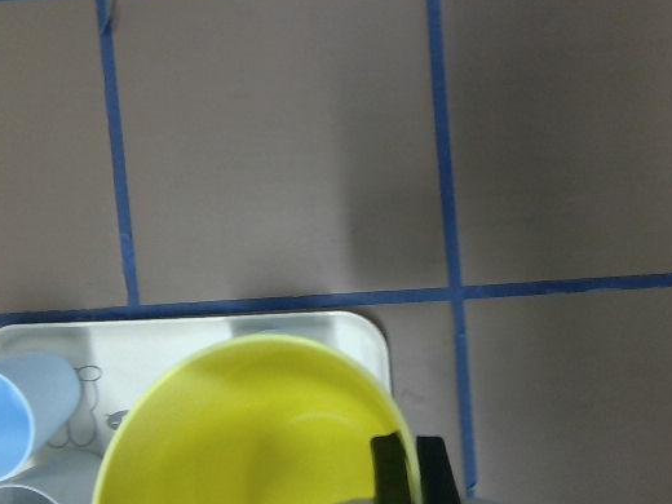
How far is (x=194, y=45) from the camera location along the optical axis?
1.374 feet

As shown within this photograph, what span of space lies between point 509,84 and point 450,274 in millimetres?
140

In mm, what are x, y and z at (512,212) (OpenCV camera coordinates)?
(125, -28, 420)

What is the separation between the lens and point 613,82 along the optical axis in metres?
0.41

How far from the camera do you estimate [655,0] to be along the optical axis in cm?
40.7

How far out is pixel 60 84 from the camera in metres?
0.42

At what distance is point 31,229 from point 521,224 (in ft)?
1.14

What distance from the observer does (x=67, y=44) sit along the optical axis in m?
0.42

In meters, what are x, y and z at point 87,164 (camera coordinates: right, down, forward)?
(-0.174, -0.061, 0.426)

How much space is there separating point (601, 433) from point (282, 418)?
31.5 centimetres

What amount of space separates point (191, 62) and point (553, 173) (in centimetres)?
26.5

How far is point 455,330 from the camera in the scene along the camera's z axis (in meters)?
0.42

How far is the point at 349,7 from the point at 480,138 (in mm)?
129

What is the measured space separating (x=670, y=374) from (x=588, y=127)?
18.9 cm

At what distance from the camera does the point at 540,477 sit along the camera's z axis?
0.43m

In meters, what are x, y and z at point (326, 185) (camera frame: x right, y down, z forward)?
(-0.007, -0.047, 0.423)

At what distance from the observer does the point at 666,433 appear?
1.401 feet

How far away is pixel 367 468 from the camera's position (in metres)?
0.21
